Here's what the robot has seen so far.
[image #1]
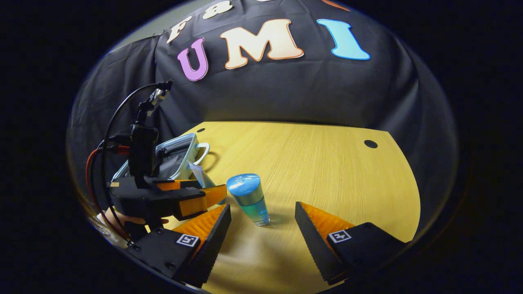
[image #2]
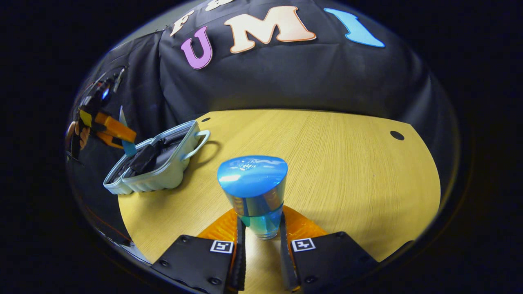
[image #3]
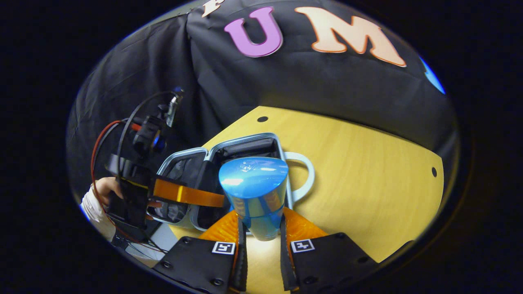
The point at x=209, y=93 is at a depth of 85.3 centimetres.
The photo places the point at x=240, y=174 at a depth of 7.6 centimetres.
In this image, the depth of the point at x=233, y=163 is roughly 8.7 centimetres.
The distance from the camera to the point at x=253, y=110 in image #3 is 80.8 centimetres.
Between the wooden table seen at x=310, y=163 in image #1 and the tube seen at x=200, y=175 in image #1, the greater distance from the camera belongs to the wooden table.
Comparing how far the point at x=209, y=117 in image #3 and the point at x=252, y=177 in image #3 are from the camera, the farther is the point at x=209, y=117 in image #3.
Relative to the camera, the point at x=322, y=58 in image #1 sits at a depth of 35.6 centimetres.
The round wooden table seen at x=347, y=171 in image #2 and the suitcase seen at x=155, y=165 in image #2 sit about 58.9 centimetres from each other.
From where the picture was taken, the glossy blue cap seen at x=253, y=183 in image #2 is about 6.9 centimetres away.
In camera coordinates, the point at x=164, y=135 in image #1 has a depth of 100.0 centimetres.
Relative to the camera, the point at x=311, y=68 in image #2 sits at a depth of 37.0 centimetres.
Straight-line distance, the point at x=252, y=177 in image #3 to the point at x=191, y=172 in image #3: 41.0 centimetres.
